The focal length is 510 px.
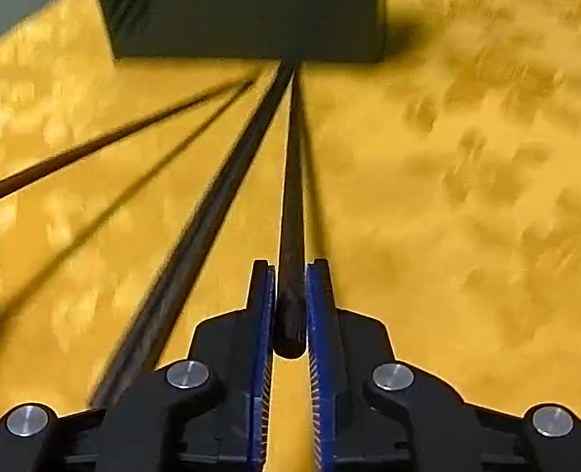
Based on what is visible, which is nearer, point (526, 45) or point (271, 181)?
point (271, 181)

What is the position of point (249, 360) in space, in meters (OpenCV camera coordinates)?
(-0.007, 0.022, 0.089)

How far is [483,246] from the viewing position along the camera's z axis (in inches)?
8.21

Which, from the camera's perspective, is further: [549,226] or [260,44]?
[260,44]

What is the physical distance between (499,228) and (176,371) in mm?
175

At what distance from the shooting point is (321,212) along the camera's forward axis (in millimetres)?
234

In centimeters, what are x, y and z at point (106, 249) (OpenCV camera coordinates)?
(-8.5, 0.8, 22.9)

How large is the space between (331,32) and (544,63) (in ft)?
0.500

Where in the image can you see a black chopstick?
(291, 172)

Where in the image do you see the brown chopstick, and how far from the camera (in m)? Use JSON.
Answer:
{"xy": [96, 147], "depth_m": 0.283}

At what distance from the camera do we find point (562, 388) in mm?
158

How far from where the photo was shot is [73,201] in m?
0.255

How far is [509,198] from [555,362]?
0.089 m

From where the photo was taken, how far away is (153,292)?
0.672 ft

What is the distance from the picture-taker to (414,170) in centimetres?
24.8

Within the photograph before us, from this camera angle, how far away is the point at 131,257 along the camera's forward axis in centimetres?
22.5

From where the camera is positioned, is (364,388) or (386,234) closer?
(364,388)

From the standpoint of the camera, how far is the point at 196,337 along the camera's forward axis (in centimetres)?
9.7
